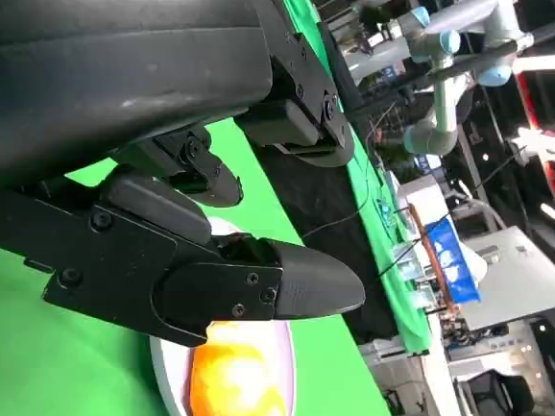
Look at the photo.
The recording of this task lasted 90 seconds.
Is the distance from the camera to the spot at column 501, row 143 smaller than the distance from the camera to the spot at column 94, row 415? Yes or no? No
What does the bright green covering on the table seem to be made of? It seems to be made of fabric.
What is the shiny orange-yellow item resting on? It is resting on a pale plate or shallow dish.
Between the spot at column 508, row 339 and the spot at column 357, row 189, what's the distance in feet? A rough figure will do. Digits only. 16
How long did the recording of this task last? 90 seconds
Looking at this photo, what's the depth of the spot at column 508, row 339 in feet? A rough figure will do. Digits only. 15
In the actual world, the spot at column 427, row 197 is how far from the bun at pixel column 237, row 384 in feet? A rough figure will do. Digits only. 7
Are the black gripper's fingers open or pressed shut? The gripper's fingers are open, with a gap between them.
